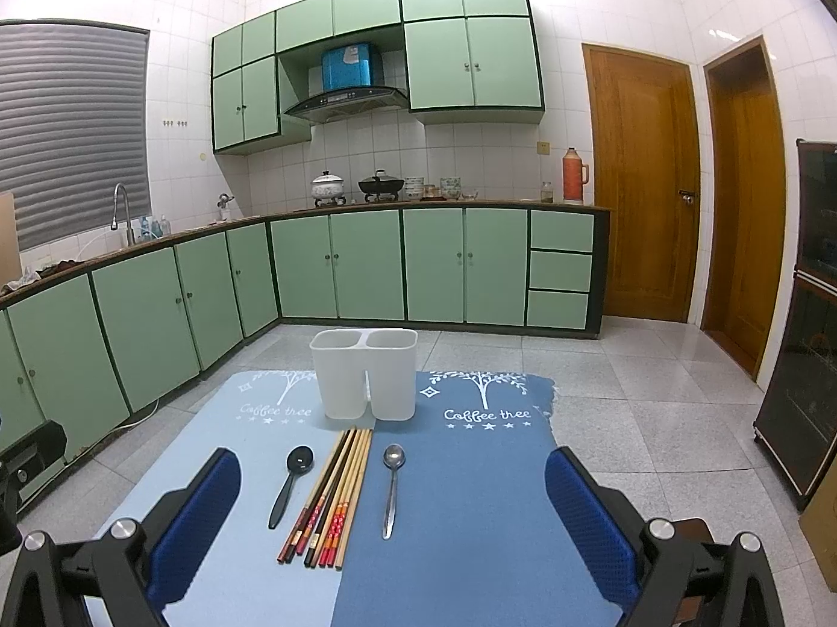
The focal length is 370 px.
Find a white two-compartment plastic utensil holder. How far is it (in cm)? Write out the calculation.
Position in the image: (343, 353)
Opposite edges: (316, 374), (414, 374)
Size in the image = 414 - 316 = 98 px
Real size ≈ 14.2 cm
Depth = focal length * real size / size in the image = 370 * 14.2 / 98 = 53.6 cm
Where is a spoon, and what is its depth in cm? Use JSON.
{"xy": [393, 456], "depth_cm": 46.4}
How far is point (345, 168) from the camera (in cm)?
253.7
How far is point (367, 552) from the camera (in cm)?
33.3
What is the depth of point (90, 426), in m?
1.163
